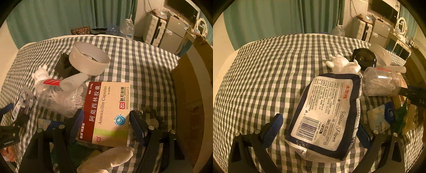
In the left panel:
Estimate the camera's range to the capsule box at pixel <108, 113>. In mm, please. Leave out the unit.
110
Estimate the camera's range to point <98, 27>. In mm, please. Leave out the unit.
1473
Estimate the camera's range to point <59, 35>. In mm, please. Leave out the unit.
798
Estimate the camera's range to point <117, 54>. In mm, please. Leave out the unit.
203
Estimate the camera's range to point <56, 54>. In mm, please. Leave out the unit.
209
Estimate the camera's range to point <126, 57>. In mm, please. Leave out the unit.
199
